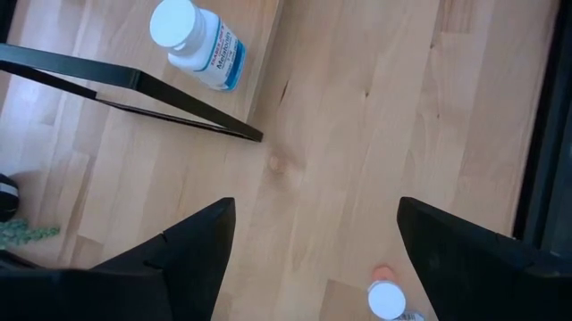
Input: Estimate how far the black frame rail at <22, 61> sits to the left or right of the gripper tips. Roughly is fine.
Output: left by 17 centimeters
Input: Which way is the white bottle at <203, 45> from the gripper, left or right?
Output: left
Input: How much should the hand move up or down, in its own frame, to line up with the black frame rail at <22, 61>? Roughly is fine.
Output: up by 5 centimeters
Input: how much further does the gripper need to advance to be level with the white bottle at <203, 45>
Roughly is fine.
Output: 15 centimeters
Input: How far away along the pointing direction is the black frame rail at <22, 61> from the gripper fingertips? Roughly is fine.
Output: 9 centimeters
